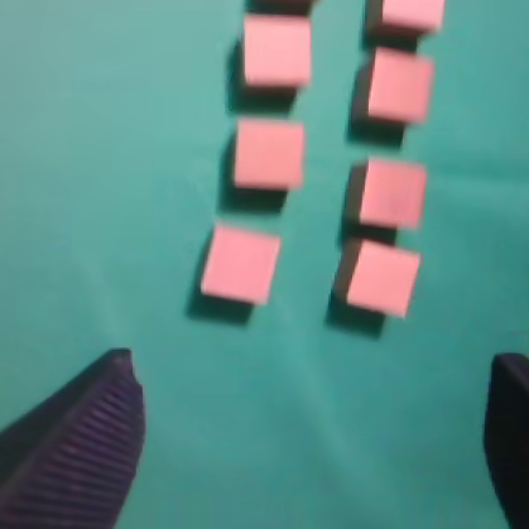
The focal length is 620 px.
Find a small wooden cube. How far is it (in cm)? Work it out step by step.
Pixel: (385, 188)
Endpoints: (349, 189), (423, 197)
Apparent span = √((423 - 349)² + (197 - 189)²) = 74 px
Physical span ≈ 3.7 cm
Depth = focal length × physical span / apparent span = 620 × 3.7 / 74 = 31.0 cm
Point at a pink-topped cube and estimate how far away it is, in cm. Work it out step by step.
Pixel: (243, 256)
Endpoints: (233, 299), (248, 230)
Apparent span = √((248 - 233)² + (299 - 230)²) = 71 px
Physical span ≈ 3.2 cm
Depth = focal length × physical span / apparent span = 620 × 3.2 / 71 = 27.9 cm
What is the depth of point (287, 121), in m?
0.31
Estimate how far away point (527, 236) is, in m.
0.34
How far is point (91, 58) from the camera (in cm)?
29.6
